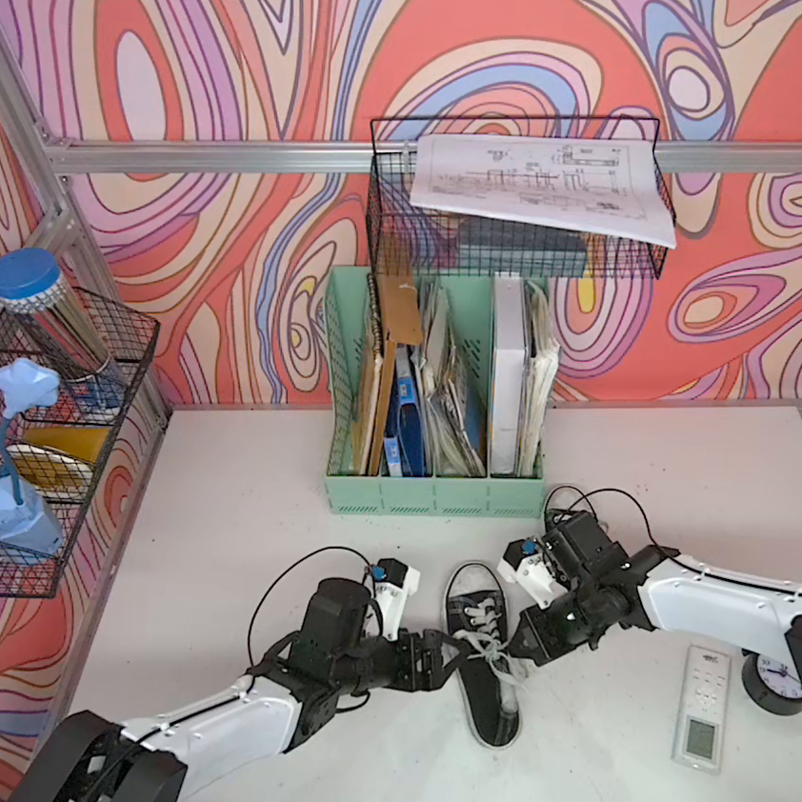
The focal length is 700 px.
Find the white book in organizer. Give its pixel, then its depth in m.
(502, 461), 1.100 m
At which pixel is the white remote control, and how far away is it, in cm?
(699, 723), 85.8 cm
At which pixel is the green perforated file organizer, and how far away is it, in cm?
(347, 492), 104.0 cm
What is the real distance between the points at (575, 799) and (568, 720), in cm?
9.3
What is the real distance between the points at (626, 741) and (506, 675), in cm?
16.9
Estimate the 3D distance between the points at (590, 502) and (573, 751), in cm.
36.1
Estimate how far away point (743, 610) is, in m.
0.567
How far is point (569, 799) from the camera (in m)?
0.822
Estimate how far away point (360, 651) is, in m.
0.741
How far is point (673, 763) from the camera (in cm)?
84.6
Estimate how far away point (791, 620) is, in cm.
52.4
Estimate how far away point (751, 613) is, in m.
0.561
